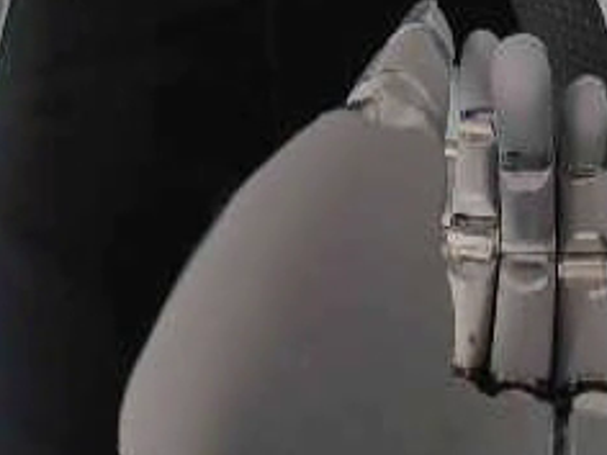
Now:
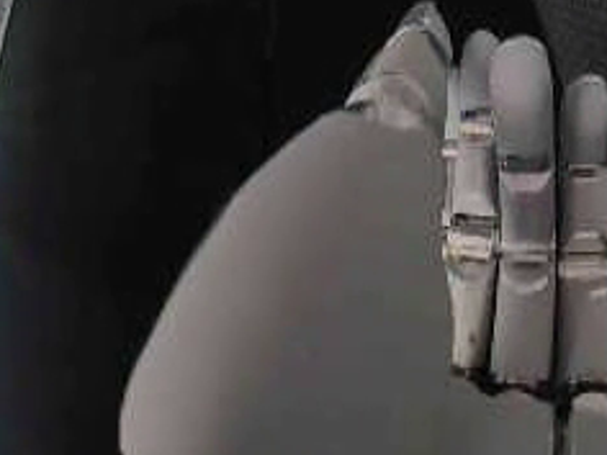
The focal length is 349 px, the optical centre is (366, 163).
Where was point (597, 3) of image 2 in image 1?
[573, 24]
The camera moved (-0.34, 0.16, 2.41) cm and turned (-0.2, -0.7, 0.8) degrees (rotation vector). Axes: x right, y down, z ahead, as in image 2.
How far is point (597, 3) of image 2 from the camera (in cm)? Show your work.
Same point in image 1: (573, 24)
Lens distortion: too large to triangulate
Depth: about 20.1 cm
